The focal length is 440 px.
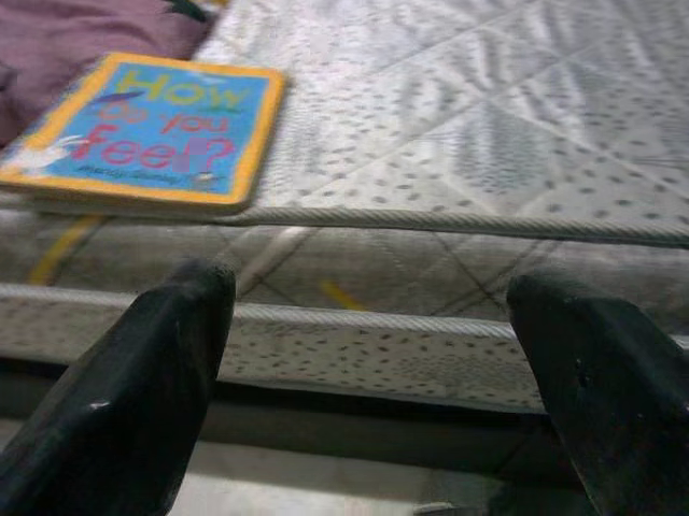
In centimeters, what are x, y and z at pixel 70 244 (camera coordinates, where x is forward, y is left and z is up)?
(29.9, 18.9, 1.0)

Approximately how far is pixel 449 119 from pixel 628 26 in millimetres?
232

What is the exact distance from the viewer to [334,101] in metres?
0.364

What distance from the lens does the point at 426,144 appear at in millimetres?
316

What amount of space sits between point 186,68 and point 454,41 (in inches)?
9.83

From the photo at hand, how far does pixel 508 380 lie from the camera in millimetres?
333

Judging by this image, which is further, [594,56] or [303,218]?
[594,56]

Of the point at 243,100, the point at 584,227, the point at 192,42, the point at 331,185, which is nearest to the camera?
the point at 584,227

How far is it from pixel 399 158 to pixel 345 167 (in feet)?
0.129

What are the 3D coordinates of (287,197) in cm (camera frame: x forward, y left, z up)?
(29.3, 3.8, 4.2)

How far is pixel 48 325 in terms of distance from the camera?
0.355 metres

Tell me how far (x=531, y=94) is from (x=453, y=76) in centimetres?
6.6

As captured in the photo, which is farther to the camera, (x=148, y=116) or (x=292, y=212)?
(x=148, y=116)

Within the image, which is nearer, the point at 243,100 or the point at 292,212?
the point at 292,212

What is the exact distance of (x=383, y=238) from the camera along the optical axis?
0.889ft

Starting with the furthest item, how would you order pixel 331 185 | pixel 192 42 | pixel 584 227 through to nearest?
pixel 192 42 → pixel 331 185 → pixel 584 227

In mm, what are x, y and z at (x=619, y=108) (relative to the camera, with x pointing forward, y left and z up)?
(325, -207, 115)

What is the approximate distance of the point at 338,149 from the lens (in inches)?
12.65

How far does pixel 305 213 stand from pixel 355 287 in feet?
0.191

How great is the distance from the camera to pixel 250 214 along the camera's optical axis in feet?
0.923

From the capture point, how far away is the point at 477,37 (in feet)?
1.365

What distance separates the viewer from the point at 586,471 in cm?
7.2

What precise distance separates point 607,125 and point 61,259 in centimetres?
40.2
